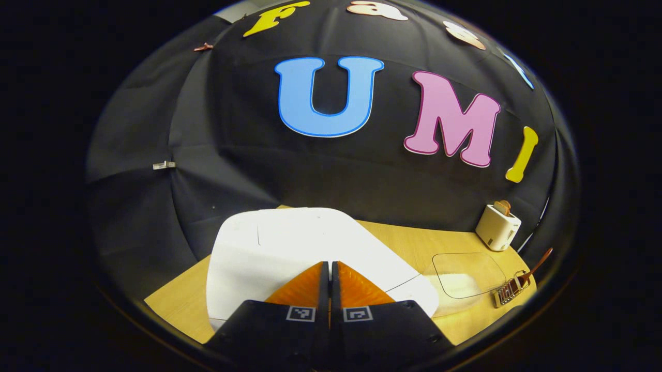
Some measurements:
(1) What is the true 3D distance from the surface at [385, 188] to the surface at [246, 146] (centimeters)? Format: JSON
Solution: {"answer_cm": 52.2}
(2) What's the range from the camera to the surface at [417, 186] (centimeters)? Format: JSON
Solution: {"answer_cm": 50.1}
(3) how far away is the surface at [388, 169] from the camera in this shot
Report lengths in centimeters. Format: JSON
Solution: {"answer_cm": 48.7}
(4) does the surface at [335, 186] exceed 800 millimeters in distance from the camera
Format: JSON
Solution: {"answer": false}
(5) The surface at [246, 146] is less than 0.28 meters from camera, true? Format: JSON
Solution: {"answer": false}
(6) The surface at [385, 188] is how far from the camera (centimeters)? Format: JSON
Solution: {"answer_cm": 53.1}
